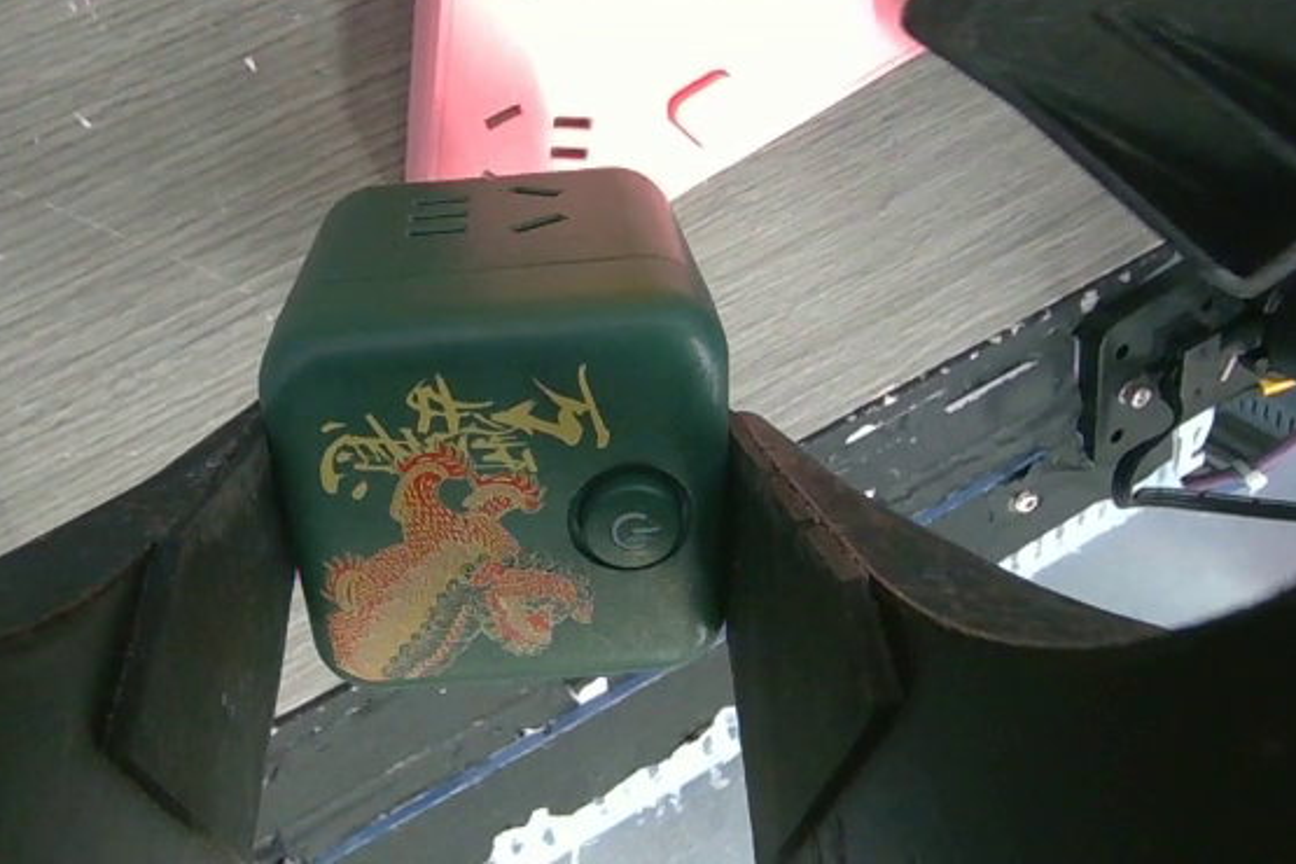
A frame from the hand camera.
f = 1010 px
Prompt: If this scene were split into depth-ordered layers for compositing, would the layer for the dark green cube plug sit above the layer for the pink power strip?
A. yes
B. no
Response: A

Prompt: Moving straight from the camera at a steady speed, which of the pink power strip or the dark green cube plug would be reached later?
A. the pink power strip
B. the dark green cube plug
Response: A

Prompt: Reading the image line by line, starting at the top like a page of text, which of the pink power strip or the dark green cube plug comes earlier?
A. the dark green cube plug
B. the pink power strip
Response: B

